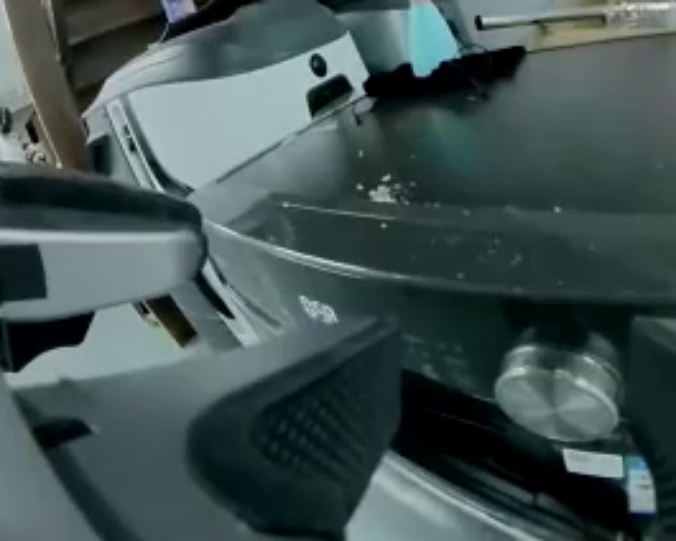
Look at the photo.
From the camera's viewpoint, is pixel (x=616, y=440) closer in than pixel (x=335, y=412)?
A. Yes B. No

B.

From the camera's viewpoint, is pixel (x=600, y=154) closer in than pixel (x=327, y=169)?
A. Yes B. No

A.

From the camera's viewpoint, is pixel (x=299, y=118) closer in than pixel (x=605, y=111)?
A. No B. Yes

A.

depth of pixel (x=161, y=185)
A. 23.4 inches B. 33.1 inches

B.

